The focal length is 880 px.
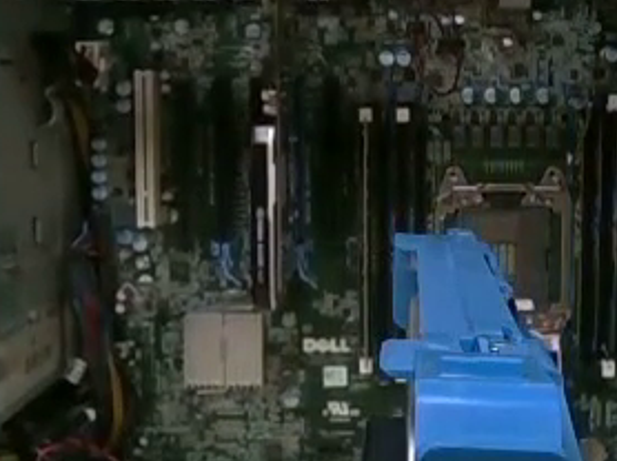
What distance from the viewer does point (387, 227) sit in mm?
493

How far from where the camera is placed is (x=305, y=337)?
511 millimetres

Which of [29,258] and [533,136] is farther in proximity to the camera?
[533,136]

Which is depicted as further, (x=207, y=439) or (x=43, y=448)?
(x=207, y=439)

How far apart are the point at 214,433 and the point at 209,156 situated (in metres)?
0.161

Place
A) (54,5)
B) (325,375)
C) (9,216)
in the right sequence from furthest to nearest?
(325,375) → (54,5) → (9,216)

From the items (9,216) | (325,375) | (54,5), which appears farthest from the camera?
(325,375)

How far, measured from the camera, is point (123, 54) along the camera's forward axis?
1.627 feet

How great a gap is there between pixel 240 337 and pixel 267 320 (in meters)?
0.018

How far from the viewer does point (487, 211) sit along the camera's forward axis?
49.0 centimetres

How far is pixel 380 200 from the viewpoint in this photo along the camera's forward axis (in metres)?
0.493

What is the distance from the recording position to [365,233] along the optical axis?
0.497 metres

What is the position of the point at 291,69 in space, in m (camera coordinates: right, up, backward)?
(-0.009, 0.090, -0.490)

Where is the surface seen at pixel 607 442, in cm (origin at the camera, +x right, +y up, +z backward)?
(17.5, -12.4, -50.6)

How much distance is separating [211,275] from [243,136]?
0.081 m

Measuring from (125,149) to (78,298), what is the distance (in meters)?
0.098

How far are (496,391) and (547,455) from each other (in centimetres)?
1.4

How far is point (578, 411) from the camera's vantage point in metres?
0.504

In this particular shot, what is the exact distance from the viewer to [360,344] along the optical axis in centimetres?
50.6

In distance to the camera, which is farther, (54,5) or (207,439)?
(207,439)

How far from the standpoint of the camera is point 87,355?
0.465m

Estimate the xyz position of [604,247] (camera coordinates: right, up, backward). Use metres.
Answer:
(0.169, -0.010, -0.488)

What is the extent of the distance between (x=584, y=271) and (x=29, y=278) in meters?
0.296
